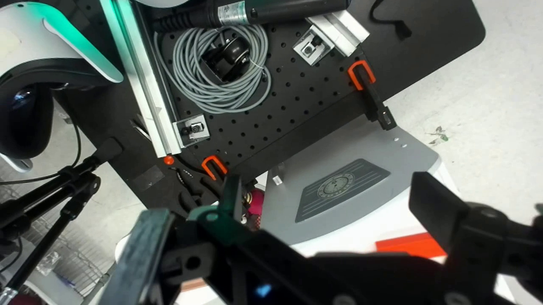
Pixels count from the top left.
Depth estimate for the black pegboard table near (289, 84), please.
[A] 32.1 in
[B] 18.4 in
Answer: [B] 18.4 in
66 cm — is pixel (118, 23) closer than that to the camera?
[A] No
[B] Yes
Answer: [B] Yes
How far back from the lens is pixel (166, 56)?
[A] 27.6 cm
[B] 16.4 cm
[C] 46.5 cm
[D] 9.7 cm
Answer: [C] 46.5 cm
